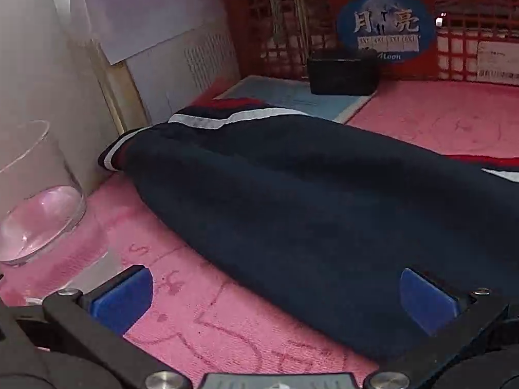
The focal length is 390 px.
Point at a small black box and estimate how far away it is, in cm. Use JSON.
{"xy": [343, 75], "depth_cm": 36.5}
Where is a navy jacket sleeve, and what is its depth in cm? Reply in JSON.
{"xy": [358, 214], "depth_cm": 20.8}
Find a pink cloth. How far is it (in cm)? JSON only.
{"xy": [511, 121], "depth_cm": 28.3}
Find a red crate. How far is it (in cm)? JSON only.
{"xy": [439, 16], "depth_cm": 32.5}
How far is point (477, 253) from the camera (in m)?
0.175
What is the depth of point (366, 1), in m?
0.353
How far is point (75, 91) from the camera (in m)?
0.290
